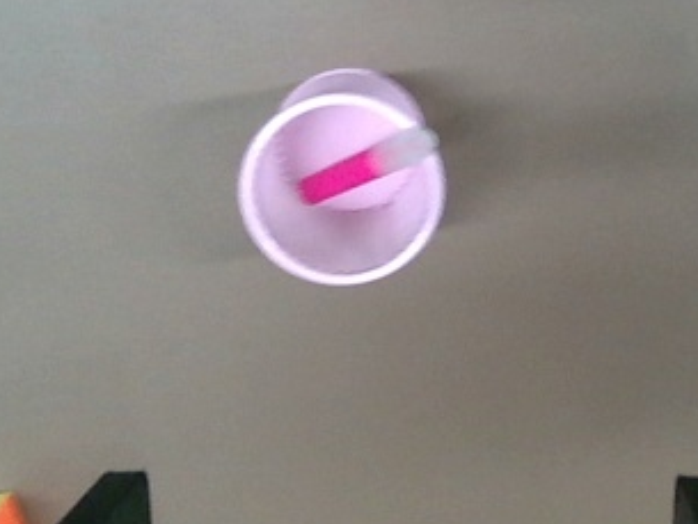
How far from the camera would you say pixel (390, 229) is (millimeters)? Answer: 455 millimeters.
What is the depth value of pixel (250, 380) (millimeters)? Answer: 545 millimeters.
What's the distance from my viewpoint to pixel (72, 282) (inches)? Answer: 20.7 inches.
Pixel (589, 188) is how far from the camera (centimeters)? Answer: 49.8 centimeters.
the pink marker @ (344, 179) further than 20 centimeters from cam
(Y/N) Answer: Y.
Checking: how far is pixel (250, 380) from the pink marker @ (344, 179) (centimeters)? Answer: 15.9 centimeters.
